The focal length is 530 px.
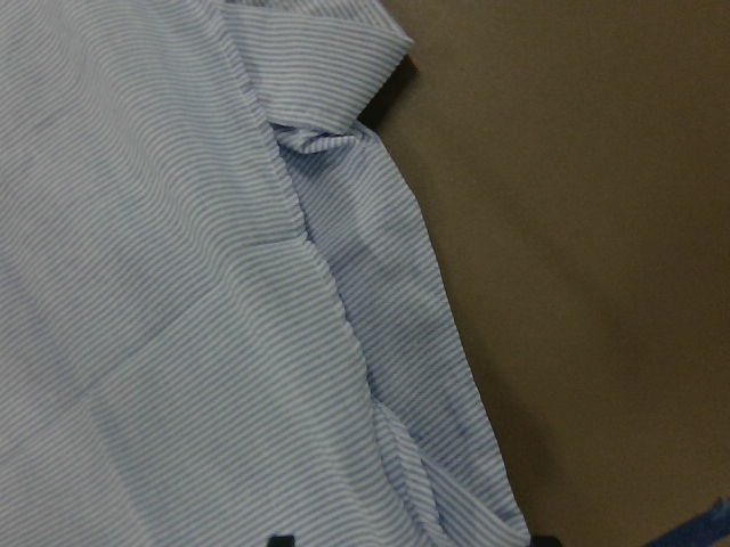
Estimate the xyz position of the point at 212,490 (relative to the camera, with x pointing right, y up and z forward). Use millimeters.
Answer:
(-55, -78, 188)

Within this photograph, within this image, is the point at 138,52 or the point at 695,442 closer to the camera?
the point at 695,442

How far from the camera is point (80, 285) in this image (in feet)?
0.698

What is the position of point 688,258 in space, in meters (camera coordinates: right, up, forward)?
(0.115, 0.005, 0.189)

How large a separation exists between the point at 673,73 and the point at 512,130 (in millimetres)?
61

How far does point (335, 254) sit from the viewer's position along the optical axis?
0.207 m

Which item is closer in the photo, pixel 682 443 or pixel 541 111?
pixel 682 443

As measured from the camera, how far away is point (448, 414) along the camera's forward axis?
194 mm

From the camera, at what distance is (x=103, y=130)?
217 mm

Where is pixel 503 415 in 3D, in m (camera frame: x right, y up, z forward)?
(0.051, -0.053, 0.195)

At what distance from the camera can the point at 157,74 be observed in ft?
0.712

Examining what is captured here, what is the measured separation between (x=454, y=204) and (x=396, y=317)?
50 mm

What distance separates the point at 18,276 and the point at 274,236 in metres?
0.114

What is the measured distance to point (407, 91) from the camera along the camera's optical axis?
21.5cm

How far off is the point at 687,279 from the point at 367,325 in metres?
0.116

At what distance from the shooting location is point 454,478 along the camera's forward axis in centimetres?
18.7

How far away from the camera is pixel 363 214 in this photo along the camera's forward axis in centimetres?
20.6

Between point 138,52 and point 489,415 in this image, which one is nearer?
point 489,415

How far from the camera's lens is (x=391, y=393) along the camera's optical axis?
0.655 feet

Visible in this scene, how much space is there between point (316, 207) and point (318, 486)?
104 millimetres

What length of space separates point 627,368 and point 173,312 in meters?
0.168
